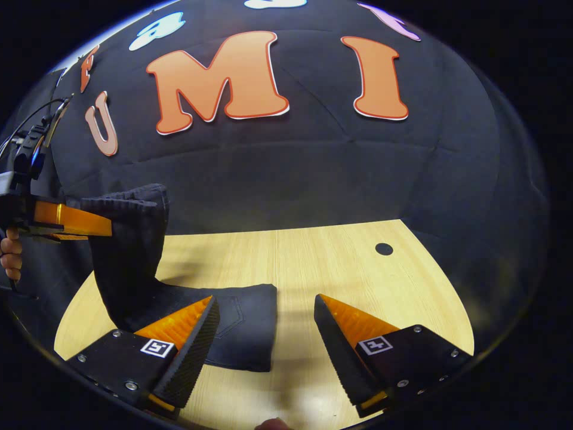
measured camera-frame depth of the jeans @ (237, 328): 263 millimetres
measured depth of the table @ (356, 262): 424 millimetres
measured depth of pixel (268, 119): 415 millimetres
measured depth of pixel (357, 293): 342 millimetres
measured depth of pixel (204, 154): 469 millimetres
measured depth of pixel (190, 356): 63 millimetres
